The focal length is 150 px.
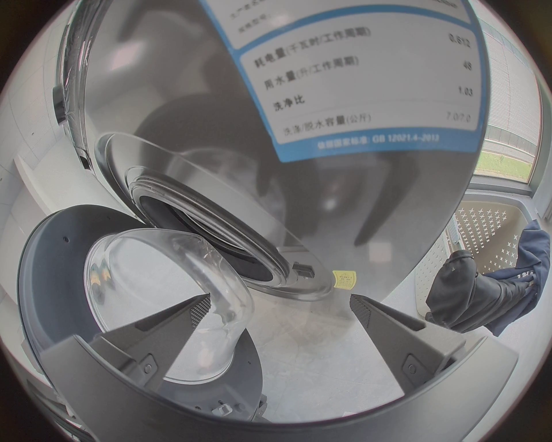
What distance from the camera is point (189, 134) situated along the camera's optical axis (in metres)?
0.054

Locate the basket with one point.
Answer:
(489,227)

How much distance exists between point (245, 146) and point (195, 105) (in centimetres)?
2.5

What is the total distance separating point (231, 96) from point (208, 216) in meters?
0.105

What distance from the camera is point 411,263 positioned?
0.074 metres

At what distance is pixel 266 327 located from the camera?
1.767 ft

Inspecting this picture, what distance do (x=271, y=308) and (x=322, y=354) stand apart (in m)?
0.275

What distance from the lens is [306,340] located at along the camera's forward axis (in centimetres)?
45.5

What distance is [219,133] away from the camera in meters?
0.049

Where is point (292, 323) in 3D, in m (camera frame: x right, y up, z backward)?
(0.064, -0.402, -0.515)

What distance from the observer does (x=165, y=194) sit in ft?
0.405

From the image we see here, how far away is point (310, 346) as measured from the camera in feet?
1.429

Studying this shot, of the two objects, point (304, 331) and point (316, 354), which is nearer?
point (316, 354)

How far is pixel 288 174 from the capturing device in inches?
2.21

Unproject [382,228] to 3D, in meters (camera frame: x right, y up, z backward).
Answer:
(0.050, -0.004, -0.061)

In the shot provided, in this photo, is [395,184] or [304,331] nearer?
[395,184]

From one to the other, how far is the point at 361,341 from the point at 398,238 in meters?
0.563
